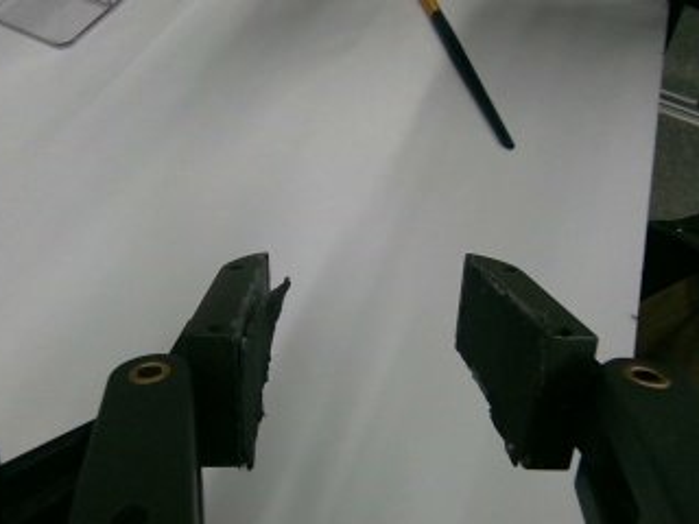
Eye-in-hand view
distance from camera to the point at 403,147 (m): 0.253
far object the point at 599,276 vs the point at 370,73: point at 370,73
distance between the point at 27,134 and the point at 599,276 (m): 0.290
the point at 394,125 depth from viewpoint (m): 0.260
the point at 370,73 to the point at 403,147 dist (m): 0.056
